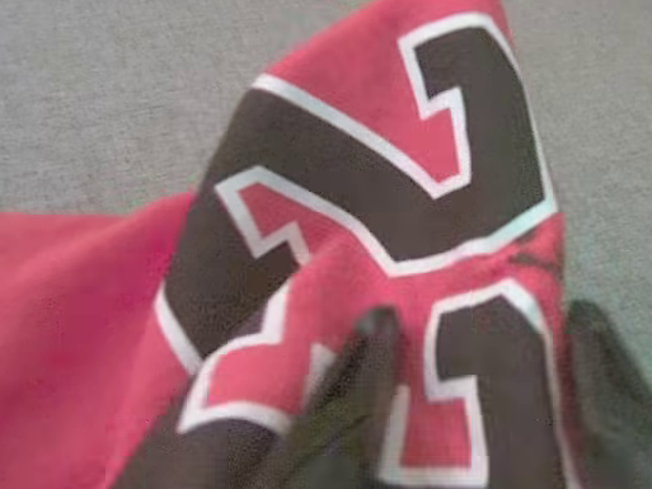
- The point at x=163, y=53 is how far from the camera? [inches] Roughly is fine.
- Maybe 8 inches.
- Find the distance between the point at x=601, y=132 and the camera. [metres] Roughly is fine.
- Looks like 0.18 metres.
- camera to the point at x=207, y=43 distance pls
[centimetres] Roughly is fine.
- 21 centimetres from the camera.
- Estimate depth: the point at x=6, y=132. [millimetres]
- About 189 millimetres.
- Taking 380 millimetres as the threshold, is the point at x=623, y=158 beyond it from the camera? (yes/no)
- no
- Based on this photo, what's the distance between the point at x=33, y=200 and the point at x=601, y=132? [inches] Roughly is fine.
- Approximately 6 inches.
